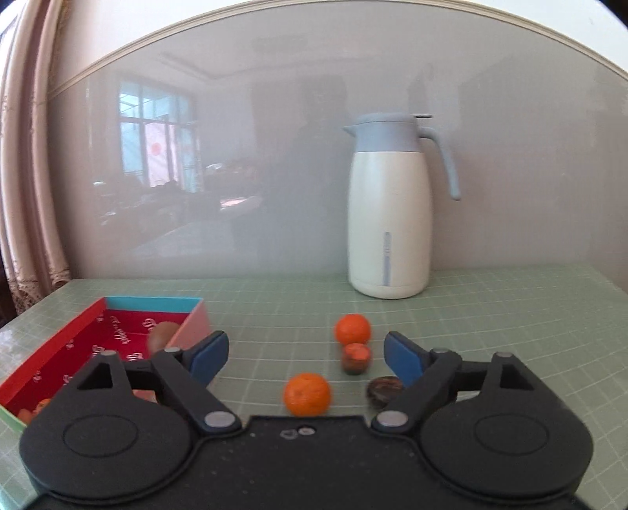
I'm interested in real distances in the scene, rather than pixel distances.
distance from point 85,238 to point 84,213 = 65 millimeters
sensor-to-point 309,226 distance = 519 millimeters
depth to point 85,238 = 585 millimeters
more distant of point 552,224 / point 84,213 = point 84,213
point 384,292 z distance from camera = 402 millimeters
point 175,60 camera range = 436 millimeters
